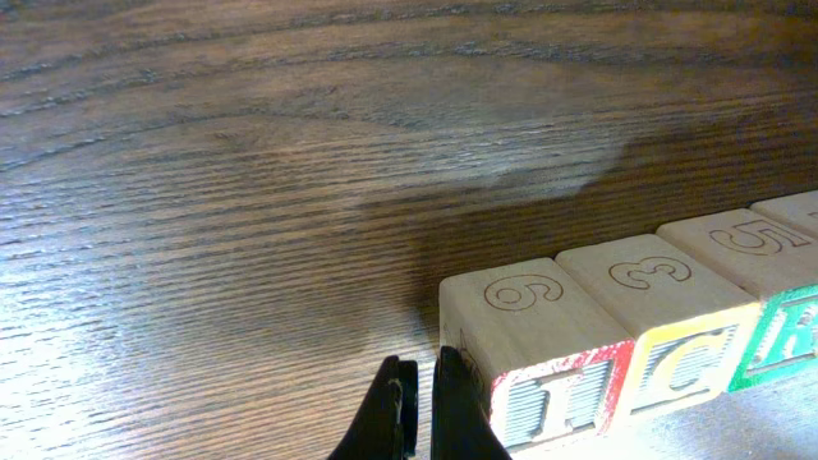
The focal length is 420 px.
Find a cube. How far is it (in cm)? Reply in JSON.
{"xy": [546, 346], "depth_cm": 7.8}
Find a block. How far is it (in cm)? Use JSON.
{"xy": [685, 312], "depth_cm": 8.2}
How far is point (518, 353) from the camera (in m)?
0.077
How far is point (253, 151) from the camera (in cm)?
7.4
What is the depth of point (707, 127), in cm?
9.8
